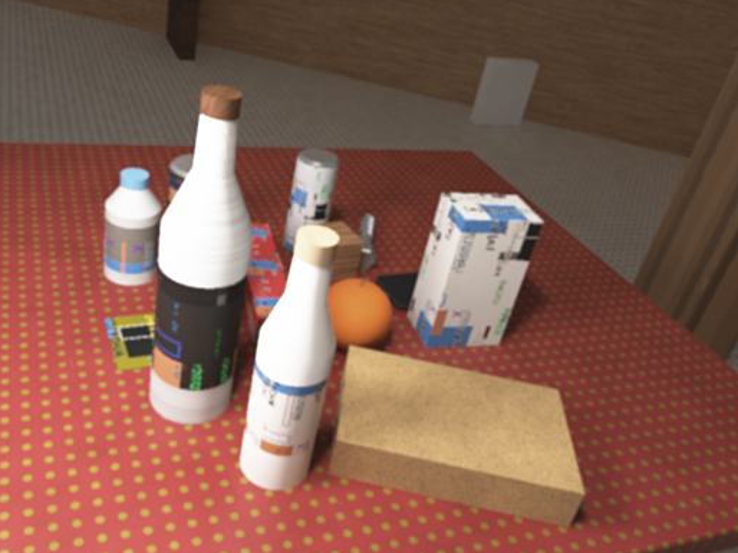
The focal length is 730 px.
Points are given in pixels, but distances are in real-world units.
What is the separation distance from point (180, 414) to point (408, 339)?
0.293m

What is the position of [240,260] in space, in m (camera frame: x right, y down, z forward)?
(-0.105, -0.013, 0.591)

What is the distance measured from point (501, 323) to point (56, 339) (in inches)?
19.08

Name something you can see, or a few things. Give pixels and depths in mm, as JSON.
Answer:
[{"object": "bolt", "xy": [366, 249], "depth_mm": 941}, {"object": "bottle", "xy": [292, 369], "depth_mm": 552}, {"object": "box", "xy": [455, 437], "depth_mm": 661}]

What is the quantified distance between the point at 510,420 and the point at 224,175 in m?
0.348

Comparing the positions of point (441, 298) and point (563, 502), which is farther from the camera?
point (441, 298)

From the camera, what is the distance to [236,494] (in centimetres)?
60.6

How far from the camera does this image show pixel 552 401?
0.735 m

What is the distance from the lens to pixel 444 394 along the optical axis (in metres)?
0.708

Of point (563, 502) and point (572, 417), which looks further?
point (572, 417)

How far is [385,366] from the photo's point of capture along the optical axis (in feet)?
2.376

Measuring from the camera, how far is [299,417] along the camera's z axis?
1.903 ft

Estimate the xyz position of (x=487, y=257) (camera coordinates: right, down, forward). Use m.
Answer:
(0.124, -0.020, 0.793)

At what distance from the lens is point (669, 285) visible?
2.026 meters

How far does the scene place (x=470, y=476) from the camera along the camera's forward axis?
0.636 metres

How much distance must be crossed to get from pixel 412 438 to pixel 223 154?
29.3 cm

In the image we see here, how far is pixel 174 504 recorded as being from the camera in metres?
0.583
